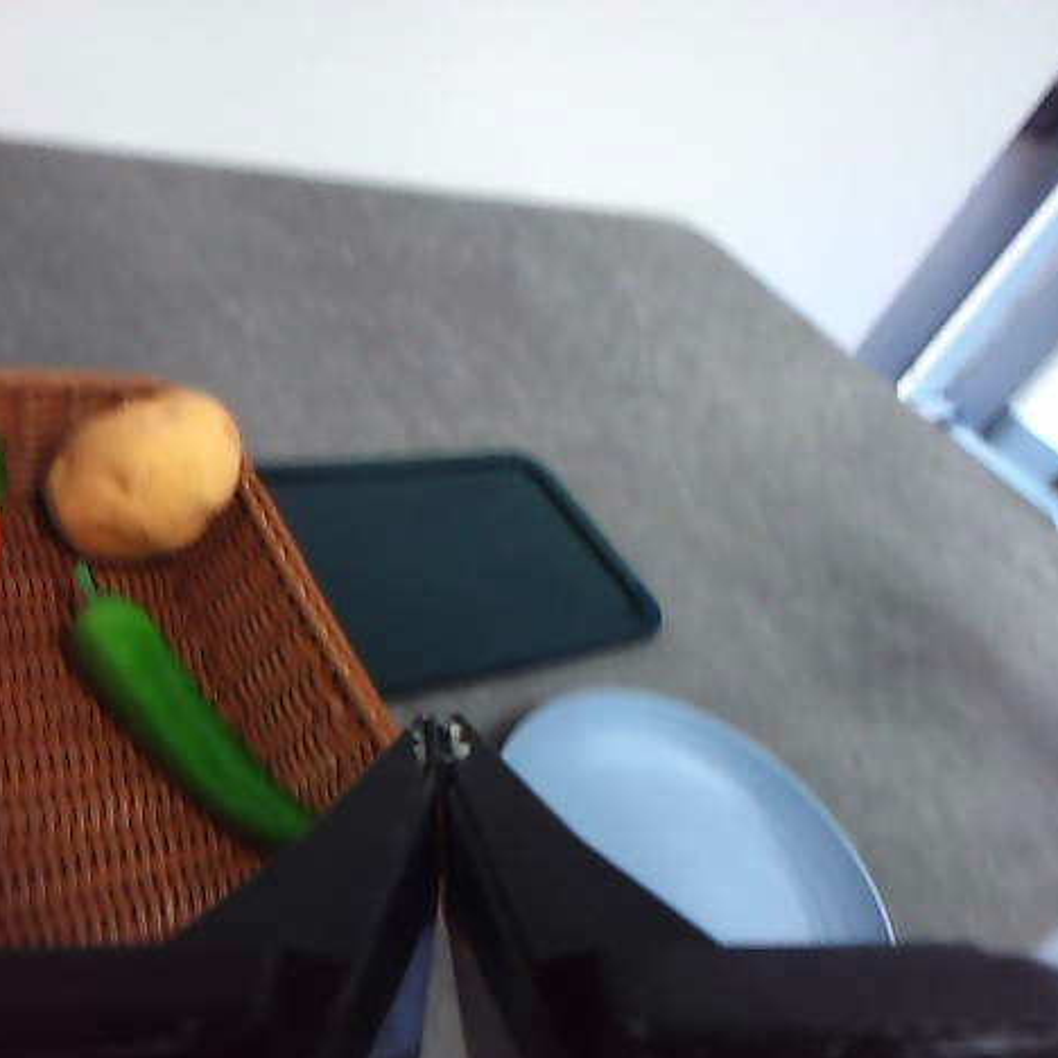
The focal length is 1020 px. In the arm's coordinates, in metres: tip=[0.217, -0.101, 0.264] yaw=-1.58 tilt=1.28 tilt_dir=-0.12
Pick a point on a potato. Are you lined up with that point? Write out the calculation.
Potato: at (148, 469)
Going straight down, the gripper lands: below the image
Gap right in the image ≈ -0.063 m
Gap up in the image ≈ 0.265 m
Image right, in the arm's axes = (cos(yaw), sin(yaw)) = (cos(-1.58), sin(-1.58)) = (-0.009, -1.000)
Image up, in the arm's axes = (-sin(yaw), cos(yaw)) = (1.000, -0.009)
Move = gap right * image right + gap up * image up = -0.063 * (-0.009, -1.000) + 0.265 * (1.000, -0.009) = (0.266, 0.061) m
New position = tip + move = (0.217, -0.101) + (0.266, 0.061) = (0.483, -0.040) m
Length of the move = sqrt(0.266^2 + 0.061^2) = 0.273 m
Lined up (within 0.02 m)? 0.273 >= 0.02, so no
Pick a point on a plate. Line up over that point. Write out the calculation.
Plate: at (686, 803)
Going straight down, the gripper lands: below the image
Gap right in the image ≈ 0.226 m
Gap up in the image ≈ 0.241 m
Image right, in the arm's axes = (cos(yaw), sin(yaw)) = (cos(-1.58), sin(-1.58)) = (-0.009, -1.000)
Image up, in the arm's axes = (-sin(yaw), cos(yaw)) = (1.000, -0.009)
Move = gap right * image right + gap up * image up = 0.226 * (-0.009, -1.000) + 0.241 * (1.000, -0.009) = (0.239, -0.228) m
New position = tip + move = (0.217, -0.101) + (0.239, -0.228) = (0.456, -0.329) m
Length of the move = sqrt(0.239^2 + (-0.228)^2) = 0.330 m
Lined up to begin with (within 0.02 m)? 0.330 >= 0.02, so no
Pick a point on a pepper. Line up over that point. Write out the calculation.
Pepper: at (129, 665)
Going straight down, the gripper lands: below the image
Gap right in the image ≈ -0.048 m
Gap up in the image ≈ 0.197 m
Image right, in the arm's axes = (cos(yaw), sin(yaw)) = (cos(-1.58), sin(-1.58)) = (-0.009, -1.000)
Image up, in the arm's axes = (-sin(yaw), cos(yaw)) = (1.000, -0.009)
Move = gap right * image right + gap up * image up = -0.048 * (-0.009, -1.000) + 0.197 * (1.000, -0.009) = (0.197, 0.046) m
New position = tip + move = (0.217, -0.101) + (0.197, 0.046) = (0.414, -0.055) m
Length of the move = sqrt(0.197^2 + 0.046^2) = 0.202 m
Lined up to begin with (within 0.02 m)? 0.202 >= 0.02, so no
